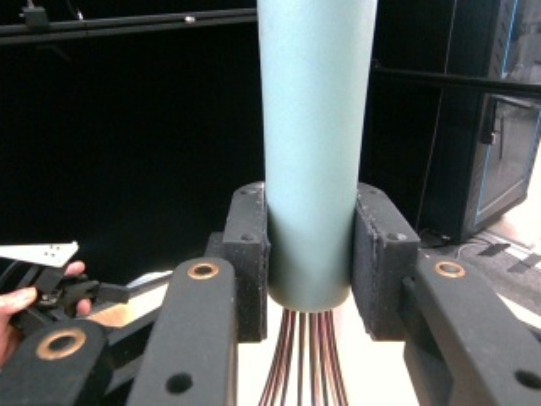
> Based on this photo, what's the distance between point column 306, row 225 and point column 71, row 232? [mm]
Looks like 1179 mm.
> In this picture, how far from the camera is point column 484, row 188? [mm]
Its depth is about 1618 mm.
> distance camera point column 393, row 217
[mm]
It's roughly 83 mm from the lens.
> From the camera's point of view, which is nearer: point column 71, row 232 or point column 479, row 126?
Point column 71, row 232 is in front.
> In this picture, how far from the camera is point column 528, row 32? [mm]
It's 1412 mm away.
